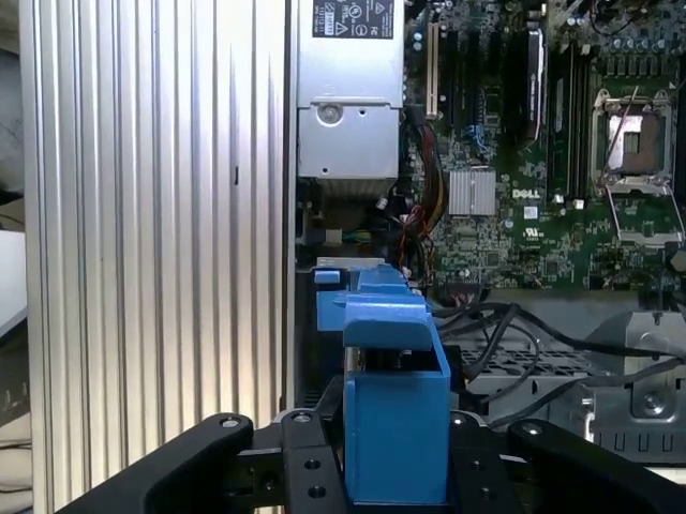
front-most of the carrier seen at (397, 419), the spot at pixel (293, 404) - the carrier seen at (397, 419)
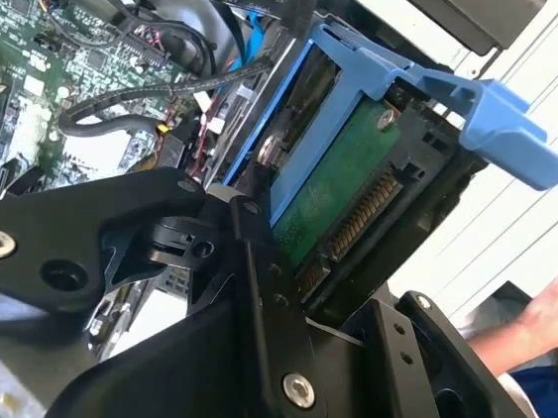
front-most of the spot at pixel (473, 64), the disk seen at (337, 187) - the disk seen at (337, 187)
